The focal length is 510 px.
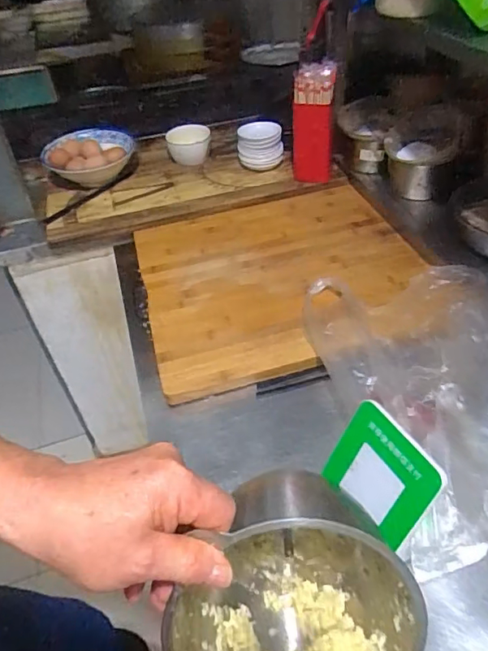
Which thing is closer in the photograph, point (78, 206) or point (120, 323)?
point (78, 206)

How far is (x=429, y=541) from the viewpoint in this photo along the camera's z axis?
0.493m

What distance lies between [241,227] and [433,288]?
430 mm

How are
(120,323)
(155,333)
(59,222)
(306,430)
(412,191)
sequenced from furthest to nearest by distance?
(120,323), (59,222), (412,191), (155,333), (306,430)

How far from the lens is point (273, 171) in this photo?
3.550 feet

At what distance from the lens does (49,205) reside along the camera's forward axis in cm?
111.0

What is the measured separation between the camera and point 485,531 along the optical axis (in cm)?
48.1

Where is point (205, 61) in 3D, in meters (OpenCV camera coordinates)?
(-0.159, -1.103, 2.049)

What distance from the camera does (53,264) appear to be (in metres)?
1.048

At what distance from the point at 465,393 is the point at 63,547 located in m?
0.436

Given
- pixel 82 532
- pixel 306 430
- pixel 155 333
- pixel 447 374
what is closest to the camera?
pixel 82 532

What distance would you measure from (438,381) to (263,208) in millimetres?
557

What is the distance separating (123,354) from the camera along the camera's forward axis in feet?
3.966

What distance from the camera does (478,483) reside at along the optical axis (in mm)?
545

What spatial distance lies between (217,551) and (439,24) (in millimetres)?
724

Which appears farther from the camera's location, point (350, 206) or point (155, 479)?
point (350, 206)

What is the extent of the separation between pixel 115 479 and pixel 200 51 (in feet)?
6.928

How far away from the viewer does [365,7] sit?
0.834 m

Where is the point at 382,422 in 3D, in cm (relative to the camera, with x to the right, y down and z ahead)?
(13.8, 9.5, 50.3)

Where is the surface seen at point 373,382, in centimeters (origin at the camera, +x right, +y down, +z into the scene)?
(15.9, 6.9, 62.2)

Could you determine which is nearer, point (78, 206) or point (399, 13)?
point (399, 13)

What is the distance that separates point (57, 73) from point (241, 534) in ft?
8.440

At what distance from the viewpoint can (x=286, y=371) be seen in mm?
723
